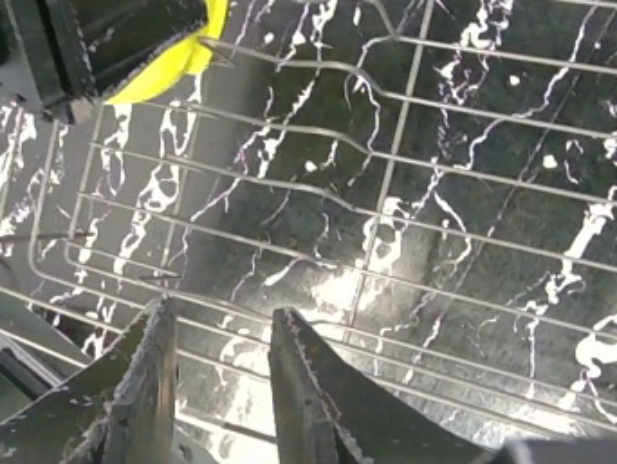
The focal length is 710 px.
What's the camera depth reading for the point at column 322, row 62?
about 0.441 m

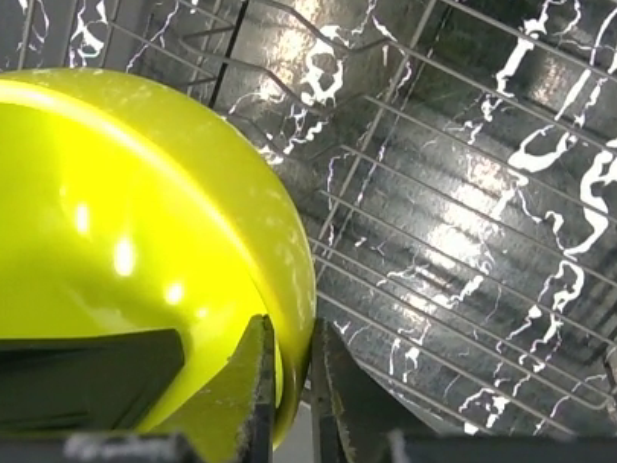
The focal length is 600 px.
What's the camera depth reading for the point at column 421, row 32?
about 0.312 m

